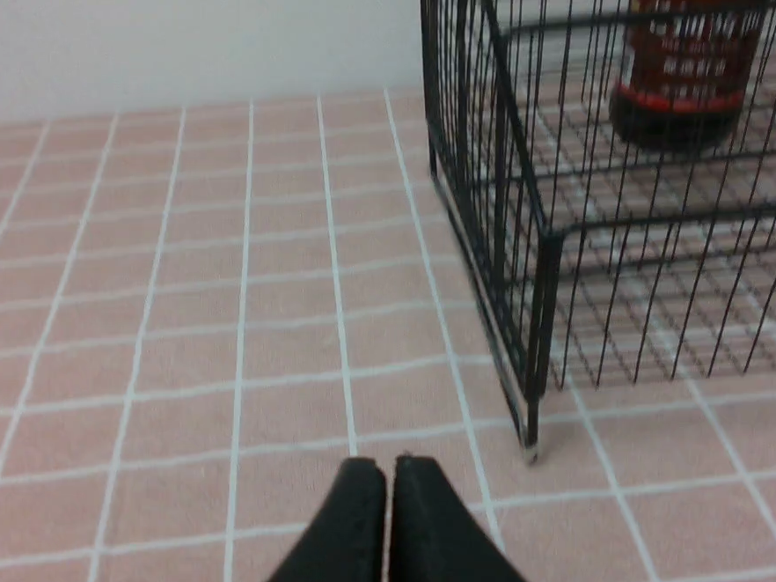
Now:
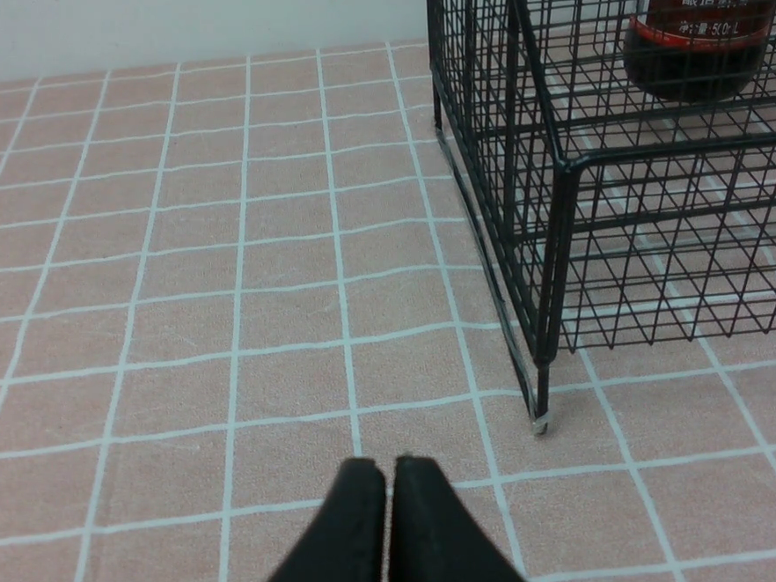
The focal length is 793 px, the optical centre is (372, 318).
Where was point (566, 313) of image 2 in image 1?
[553, 355]
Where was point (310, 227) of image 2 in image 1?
[310, 265]
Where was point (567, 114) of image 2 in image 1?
[555, 168]
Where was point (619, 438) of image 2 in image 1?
[606, 465]
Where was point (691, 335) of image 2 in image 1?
[672, 373]
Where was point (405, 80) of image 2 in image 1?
[402, 126]
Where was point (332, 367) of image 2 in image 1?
[331, 397]
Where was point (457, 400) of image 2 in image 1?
[452, 429]
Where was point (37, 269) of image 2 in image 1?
[47, 304]
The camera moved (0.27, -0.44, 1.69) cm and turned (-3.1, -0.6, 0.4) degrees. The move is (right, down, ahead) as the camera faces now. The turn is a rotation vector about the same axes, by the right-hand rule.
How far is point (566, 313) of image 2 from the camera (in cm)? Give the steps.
Same point in image 1: (553, 355)
Lens distortion: small
Without the rotation = (553, 355) rotated by (3.1, 0.6, -0.4) degrees = (562, 311)
Parallax in x = 562 - 566 = -4 px, too small to triangulate
Depth by eye ≈ 35.1 cm
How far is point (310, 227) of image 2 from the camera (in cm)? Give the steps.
Same point in image 1: (310, 265)
Lens distortion: small
Without the rotation = (310, 265) rotated by (3.1, 0.6, -0.4) degrees = (318, 222)
Parallax in x = 318 - 310 = 8 px, too small to triangulate
Depth by eye ≈ 41.2 cm
